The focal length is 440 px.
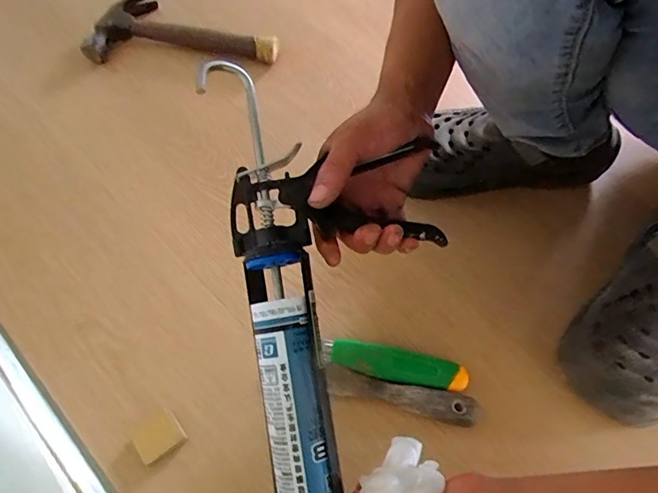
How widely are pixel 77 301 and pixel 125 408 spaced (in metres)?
0.134

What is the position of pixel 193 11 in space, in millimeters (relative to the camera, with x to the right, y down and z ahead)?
(-304, -527, 991)

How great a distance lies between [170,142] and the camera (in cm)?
63.4

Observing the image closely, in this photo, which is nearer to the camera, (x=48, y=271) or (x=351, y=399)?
(x=351, y=399)

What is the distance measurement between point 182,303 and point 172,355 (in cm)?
5.9

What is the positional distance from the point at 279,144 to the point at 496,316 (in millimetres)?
397

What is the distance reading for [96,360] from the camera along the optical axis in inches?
18.06

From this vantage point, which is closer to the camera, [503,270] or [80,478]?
[80,478]

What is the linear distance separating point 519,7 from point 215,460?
1.455 ft

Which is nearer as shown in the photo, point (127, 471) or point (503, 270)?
point (127, 471)

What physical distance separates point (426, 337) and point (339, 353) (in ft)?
0.346

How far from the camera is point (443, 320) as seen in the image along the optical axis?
19.79 inches

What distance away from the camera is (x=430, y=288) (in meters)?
0.513

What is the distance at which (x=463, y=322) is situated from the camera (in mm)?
504

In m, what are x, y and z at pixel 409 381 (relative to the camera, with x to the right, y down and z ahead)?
(0.083, 0.138, 0.453)

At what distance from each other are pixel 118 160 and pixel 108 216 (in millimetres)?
92

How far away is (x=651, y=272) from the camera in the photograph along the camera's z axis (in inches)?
17.67

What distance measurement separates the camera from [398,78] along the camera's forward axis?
1.240 ft

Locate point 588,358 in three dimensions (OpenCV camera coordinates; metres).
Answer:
(0.253, 0.109, 0.431)

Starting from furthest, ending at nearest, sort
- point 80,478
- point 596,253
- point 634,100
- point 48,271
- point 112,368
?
point 596,253 > point 48,271 > point 112,368 > point 80,478 > point 634,100

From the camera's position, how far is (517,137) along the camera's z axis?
0.480m

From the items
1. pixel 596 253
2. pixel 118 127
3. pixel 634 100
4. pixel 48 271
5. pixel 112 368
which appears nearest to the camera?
pixel 634 100

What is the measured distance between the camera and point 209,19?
1.019 meters
